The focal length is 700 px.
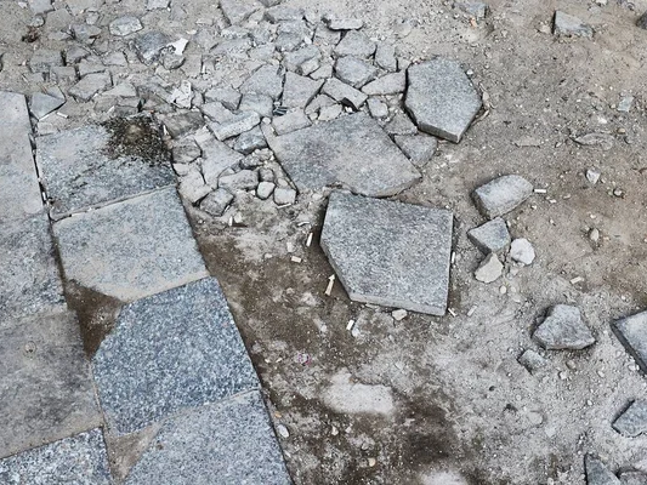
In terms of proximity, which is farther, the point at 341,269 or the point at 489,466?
the point at 341,269

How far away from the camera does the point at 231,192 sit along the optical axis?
3833 millimetres

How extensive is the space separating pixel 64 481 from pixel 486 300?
6.71 ft

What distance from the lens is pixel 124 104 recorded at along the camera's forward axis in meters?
4.28

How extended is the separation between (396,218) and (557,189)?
0.95 m

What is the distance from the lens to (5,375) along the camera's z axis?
10.2 feet

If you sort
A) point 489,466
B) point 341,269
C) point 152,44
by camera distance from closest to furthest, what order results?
point 489,466, point 341,269, point 152,44

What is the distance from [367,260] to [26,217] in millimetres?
1826

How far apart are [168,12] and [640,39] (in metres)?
3.24

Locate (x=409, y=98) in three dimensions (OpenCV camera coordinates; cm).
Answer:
(52, -87, 425)

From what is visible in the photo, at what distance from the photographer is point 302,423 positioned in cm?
299

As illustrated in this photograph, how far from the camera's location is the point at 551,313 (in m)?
3.30

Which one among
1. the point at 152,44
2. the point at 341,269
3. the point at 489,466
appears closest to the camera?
the point at 489,466

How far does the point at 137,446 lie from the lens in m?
2.91

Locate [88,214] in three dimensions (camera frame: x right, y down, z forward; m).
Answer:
(-1.25, -0.15, 3.70)

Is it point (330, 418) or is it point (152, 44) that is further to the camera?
point (152, 44)

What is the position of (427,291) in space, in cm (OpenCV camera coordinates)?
(50, 24, 336)

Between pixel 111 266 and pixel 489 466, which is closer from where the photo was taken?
pixel 489 466

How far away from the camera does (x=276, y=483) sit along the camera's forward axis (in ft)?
9.17

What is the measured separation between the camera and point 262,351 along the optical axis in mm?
3215

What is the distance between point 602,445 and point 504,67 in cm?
253

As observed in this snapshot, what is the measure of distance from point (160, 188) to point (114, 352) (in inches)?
40.3

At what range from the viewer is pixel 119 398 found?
304 cm
